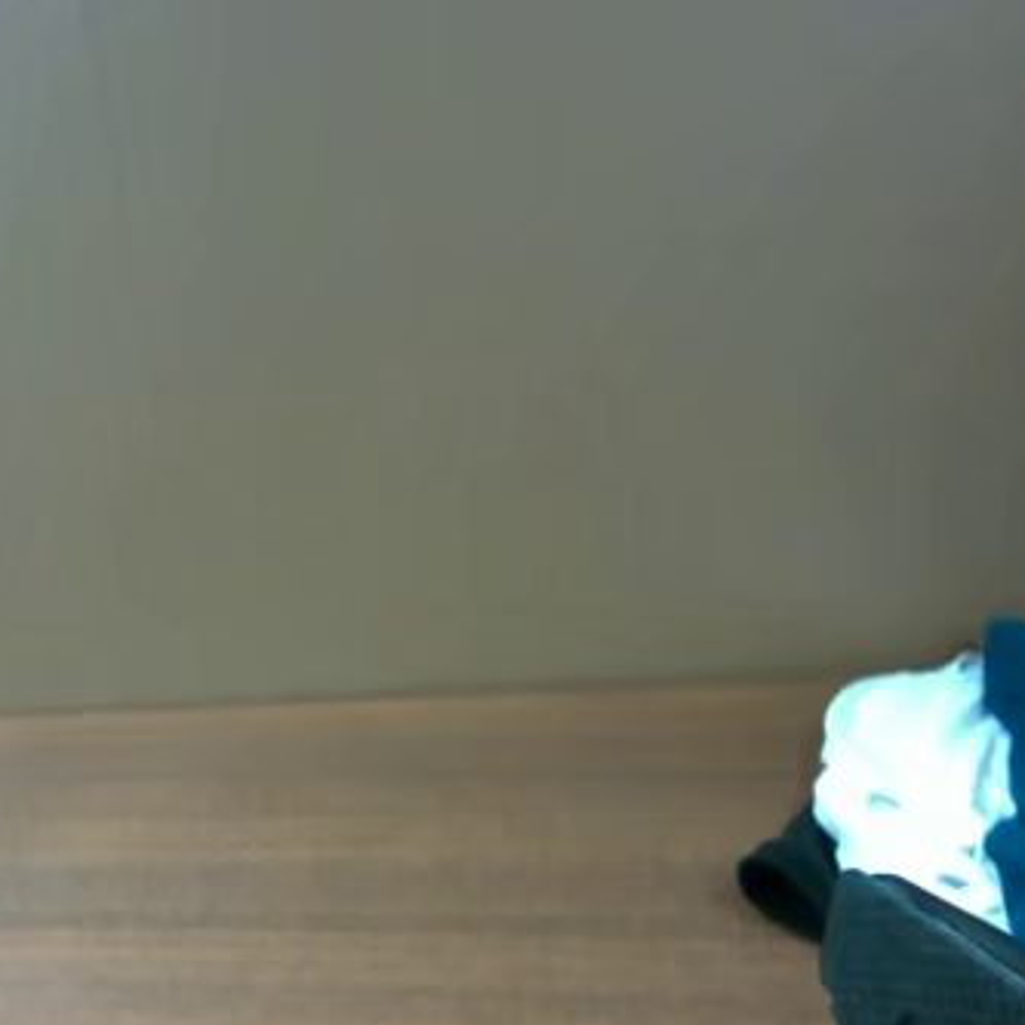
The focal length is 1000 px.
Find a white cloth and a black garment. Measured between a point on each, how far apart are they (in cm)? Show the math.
White cloth: at (915, 798), depth ≈ 44.6 cm
Black garment: at (786, 875), depth ≈ 41.0 cm
Gap in the image plane ≈ 7.7 cm
Depth gap = 44.6 − 41.0 = 3.6 cm
Total distance = √(gap in the image plane² + depth gap²) = √(7.7² + 3.6²) = 8.5 cm
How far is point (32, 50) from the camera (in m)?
0.546
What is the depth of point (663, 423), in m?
0.572
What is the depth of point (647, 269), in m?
0.542
